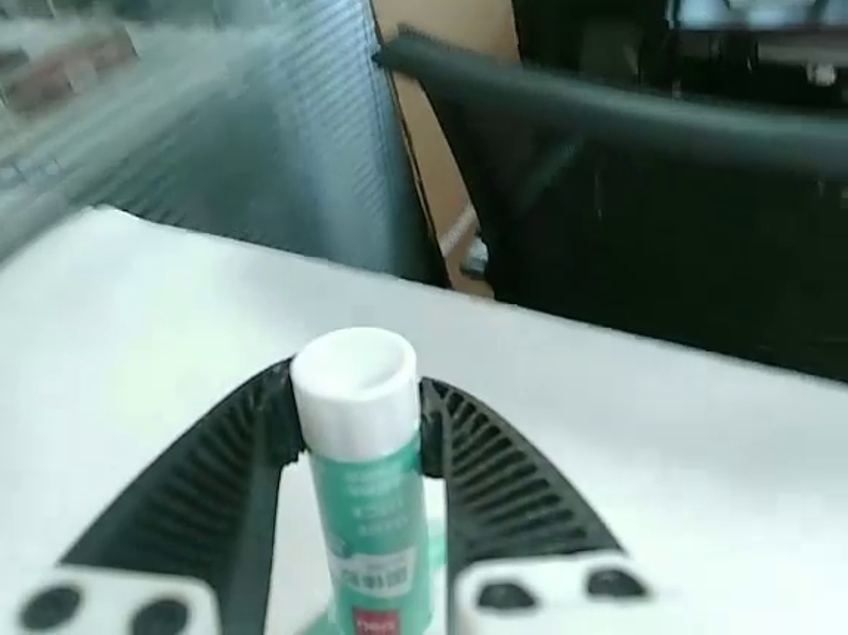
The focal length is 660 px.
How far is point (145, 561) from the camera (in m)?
0.08
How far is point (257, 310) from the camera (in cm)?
56.9
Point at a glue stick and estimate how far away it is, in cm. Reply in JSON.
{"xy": [353, 375], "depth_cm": 12.3}
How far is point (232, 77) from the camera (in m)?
0.91
